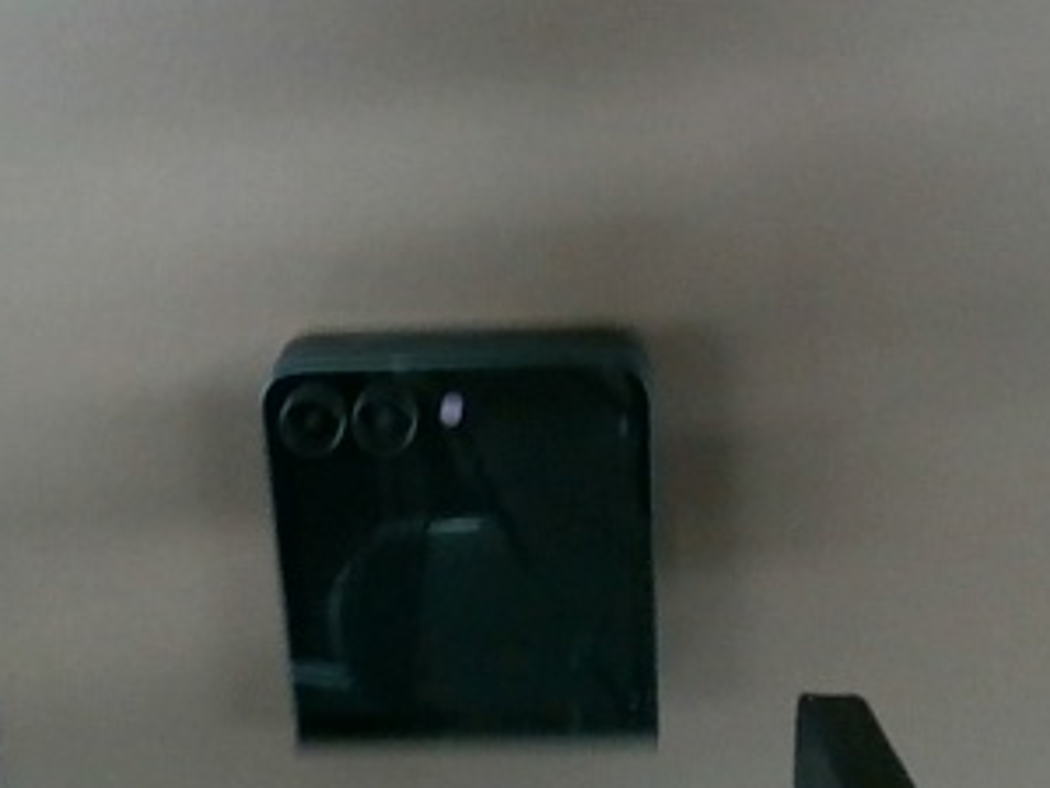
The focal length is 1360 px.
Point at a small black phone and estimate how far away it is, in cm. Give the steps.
Position in the image: (460, 474)
Opposite edges: (277, 538), (651, 529)
Size in pixels = sqrt((651 - 277)^2 + (538 - 529)^2) = 374 px
Actual size ≈ 6.6 cm
Depth = focal length * actual size / size in pixels = 1360 * 6.6 / 374 = 24.0 cm
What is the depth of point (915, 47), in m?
0.24
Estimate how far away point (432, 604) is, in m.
0.24
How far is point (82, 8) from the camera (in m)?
0.24
